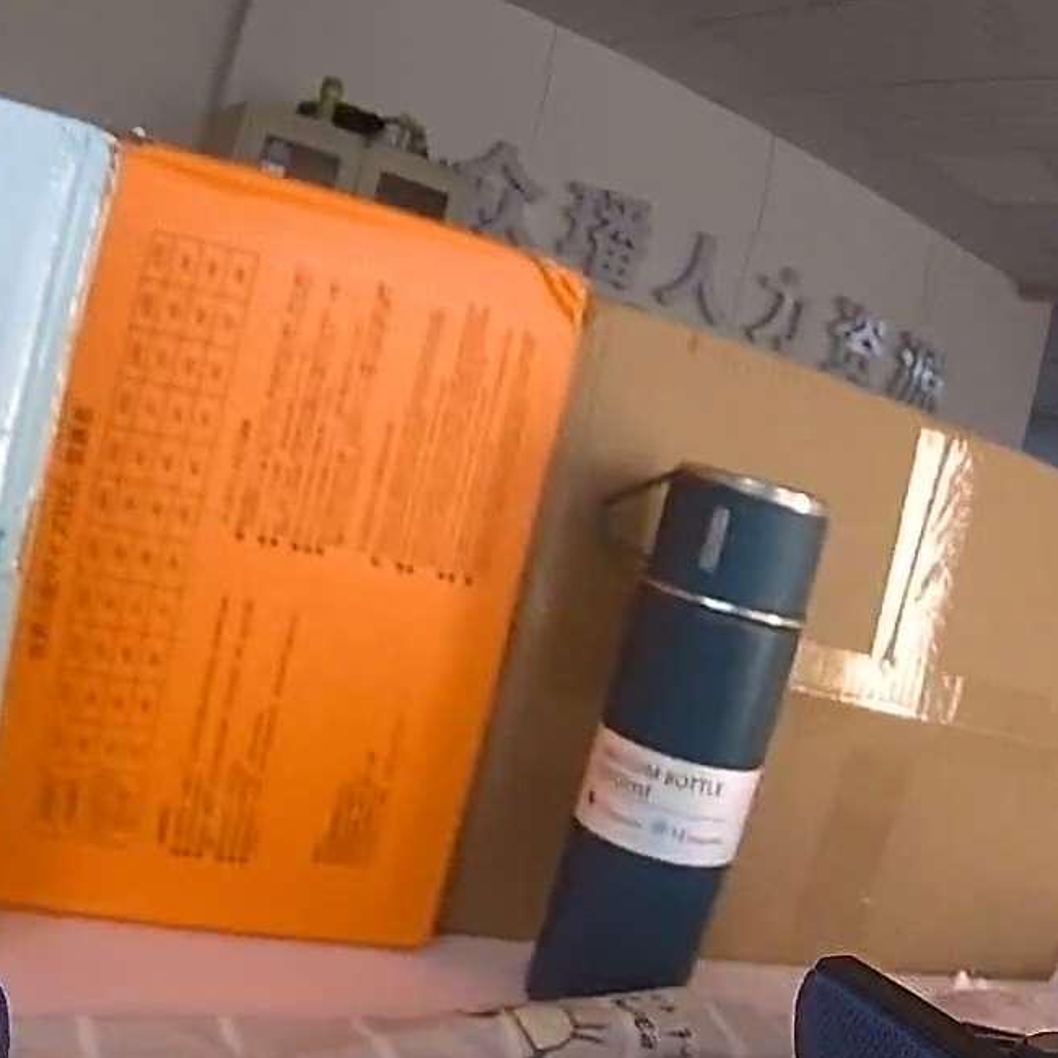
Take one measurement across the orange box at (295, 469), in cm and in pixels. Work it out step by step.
Physical span: about 28.5 cm
Endpoints: (181, 927), (363, 202)
Span in pixels = sqrt((363 - 181)^2 + (927 - 202)^2) = 747 px
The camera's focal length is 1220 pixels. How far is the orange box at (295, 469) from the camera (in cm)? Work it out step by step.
Depth = focal length * physical span / span in pixels = 1220 * 28.5 / 747 = 46.5 cm
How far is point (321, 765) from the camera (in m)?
0.470
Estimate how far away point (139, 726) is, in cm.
44.3
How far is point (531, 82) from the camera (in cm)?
416.3
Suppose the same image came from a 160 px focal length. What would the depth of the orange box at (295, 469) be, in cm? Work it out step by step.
Depth = focal length * physical span / span in pixels = 160 * 28.5 / 747 = 6.1 cm
